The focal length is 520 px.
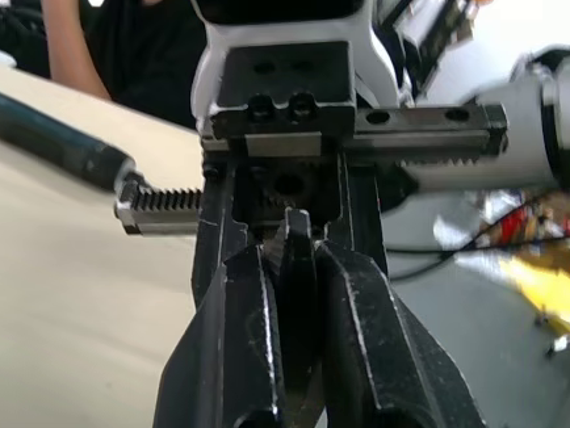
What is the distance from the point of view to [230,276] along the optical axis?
77 millimetres

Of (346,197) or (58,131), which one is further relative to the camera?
(58,131)

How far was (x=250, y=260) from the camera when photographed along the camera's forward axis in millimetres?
82

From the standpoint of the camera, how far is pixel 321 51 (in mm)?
135

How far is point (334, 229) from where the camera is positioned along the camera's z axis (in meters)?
0.125

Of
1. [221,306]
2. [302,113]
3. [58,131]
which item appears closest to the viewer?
[221,306]

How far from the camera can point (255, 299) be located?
72mm

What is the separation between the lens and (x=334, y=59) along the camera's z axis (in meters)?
0.132

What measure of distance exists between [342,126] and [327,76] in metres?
0.014

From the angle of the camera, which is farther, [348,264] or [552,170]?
[552,170]

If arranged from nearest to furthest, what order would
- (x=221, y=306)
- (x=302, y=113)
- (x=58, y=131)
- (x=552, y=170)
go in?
(x=221, y=306) < (x=302, y=113) < (x=552, y=170) < (x=58, y=131)

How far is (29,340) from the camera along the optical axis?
0.272 m

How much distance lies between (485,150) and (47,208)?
0.347 m

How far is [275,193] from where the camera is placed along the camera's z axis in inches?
5.35

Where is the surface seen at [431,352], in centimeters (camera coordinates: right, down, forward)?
(1.9, 1.8, 6.8)

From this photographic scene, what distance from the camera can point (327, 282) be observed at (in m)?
0.082

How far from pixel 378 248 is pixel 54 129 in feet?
1.314

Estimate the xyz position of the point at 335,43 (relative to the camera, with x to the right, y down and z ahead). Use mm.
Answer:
(13, -44, 136)

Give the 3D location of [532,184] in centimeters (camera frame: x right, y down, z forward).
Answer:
(13.9, -1.7, 30.2)

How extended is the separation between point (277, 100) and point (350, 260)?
0.183 ft

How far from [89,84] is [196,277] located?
828mm

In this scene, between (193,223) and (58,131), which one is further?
(58,131)
